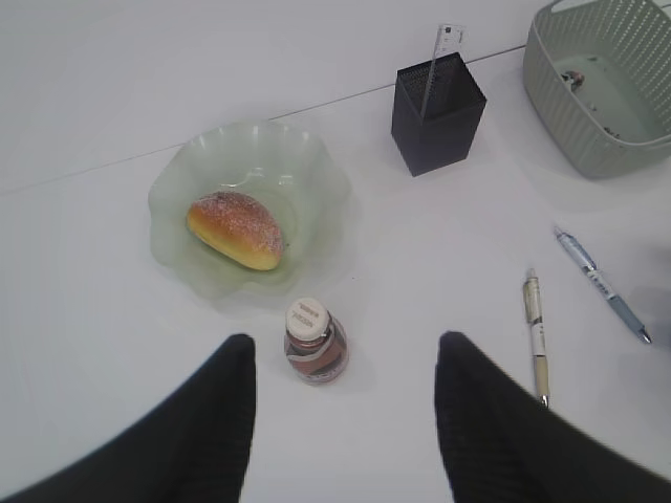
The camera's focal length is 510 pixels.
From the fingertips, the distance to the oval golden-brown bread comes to 43.0 cm.
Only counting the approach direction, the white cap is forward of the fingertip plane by 23.6 cm.
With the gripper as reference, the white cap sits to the left.
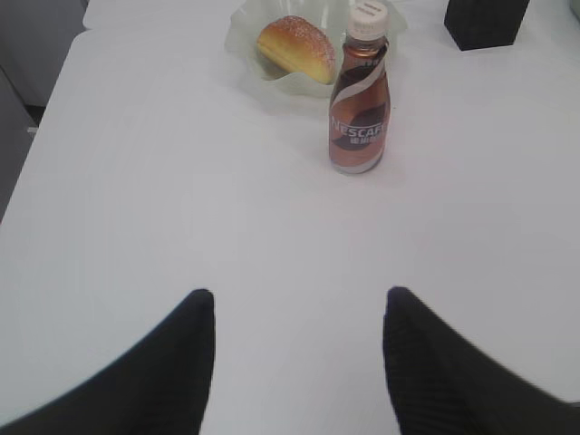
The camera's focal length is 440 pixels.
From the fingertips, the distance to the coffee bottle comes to 30.7 cm.
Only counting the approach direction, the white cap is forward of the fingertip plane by 27.5 cm.
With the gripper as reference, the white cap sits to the right.
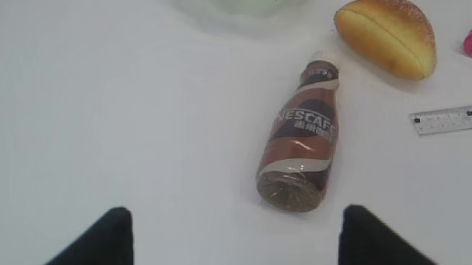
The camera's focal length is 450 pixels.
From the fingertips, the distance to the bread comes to 38.1 cm.
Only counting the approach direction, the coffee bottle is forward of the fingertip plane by 21.1 cm.
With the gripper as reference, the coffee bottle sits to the right.
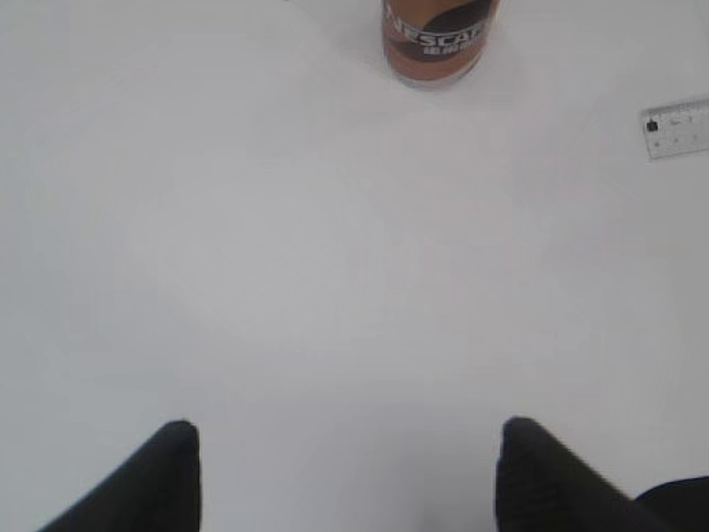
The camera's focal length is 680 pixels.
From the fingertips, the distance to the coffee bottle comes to 25.2 cm.
